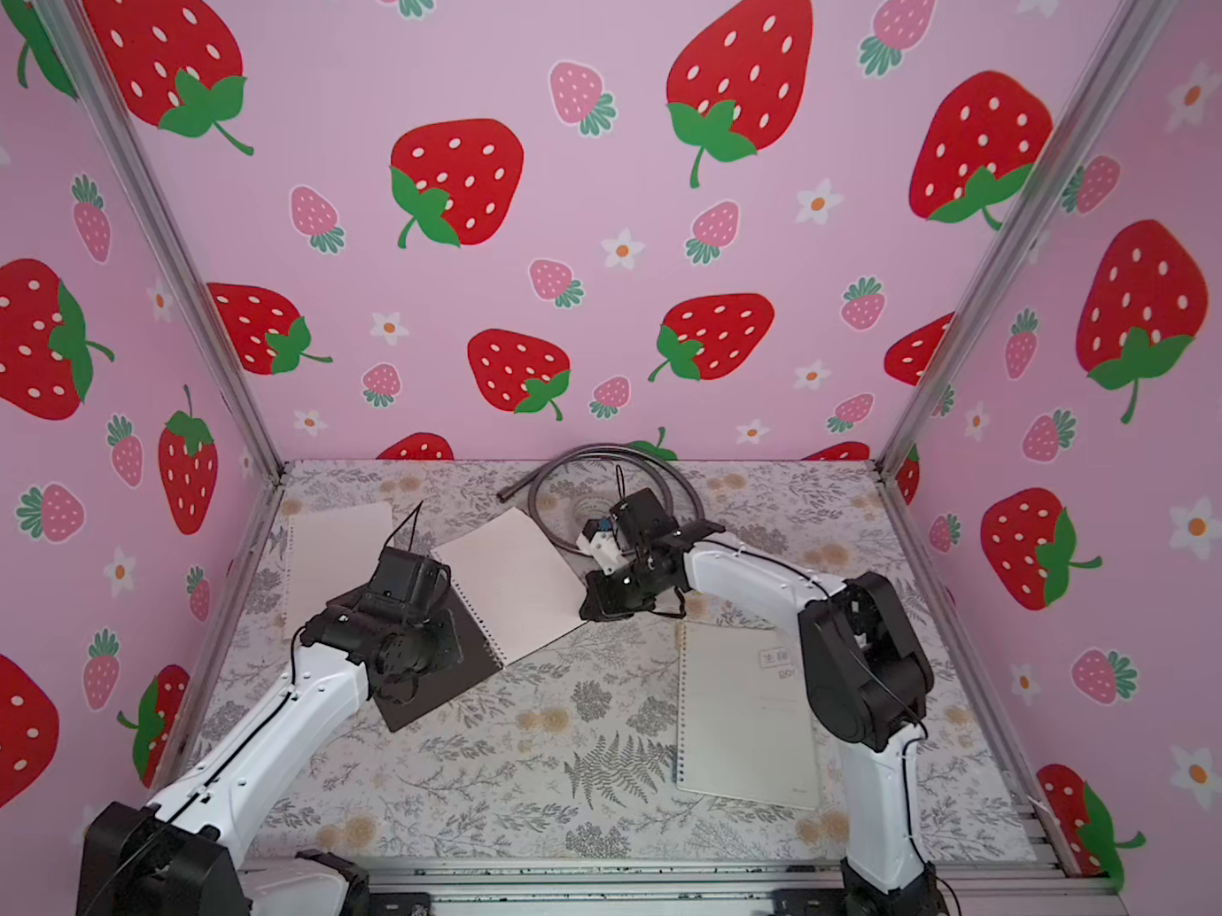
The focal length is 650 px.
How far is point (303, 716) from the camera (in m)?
0.507
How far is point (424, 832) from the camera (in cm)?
82.8
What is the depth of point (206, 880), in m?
0.394
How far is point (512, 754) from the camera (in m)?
0.890
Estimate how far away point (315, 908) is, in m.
0.623
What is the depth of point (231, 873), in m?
0.410
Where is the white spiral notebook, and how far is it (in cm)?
(727, 725), 100.8 cm
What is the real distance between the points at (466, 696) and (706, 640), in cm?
37.4
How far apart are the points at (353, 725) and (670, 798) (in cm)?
44.7
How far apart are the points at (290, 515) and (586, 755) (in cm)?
67.3
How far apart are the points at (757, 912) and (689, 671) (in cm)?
31.4
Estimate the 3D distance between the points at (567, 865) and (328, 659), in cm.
46.8
